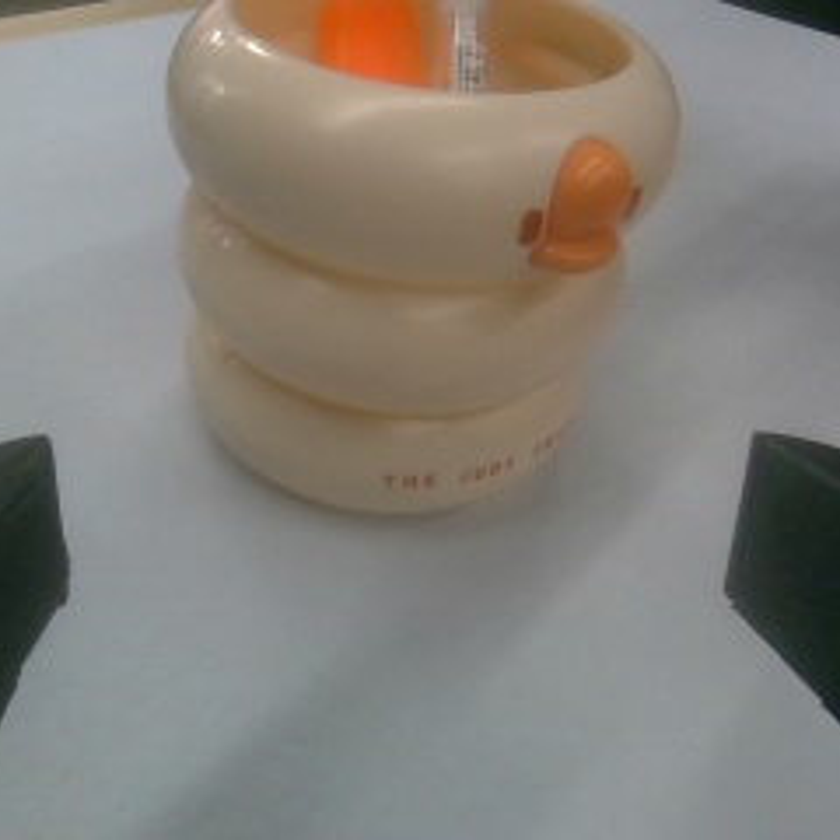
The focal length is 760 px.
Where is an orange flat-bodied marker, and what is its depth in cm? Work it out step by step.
Location: (376, 47)
Endpoints: (316, 43), (418, 43)
Apparent size = 418 − 316 = 102 px
Physical size ≈ 2.4 cm
Depth = focal length × physical size ÷ apparent size = 760 × 2.4 ÷ 102 = 17.9 cm
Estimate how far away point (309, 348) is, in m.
0.147
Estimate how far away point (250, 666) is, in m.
0.156
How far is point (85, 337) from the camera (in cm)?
22.6
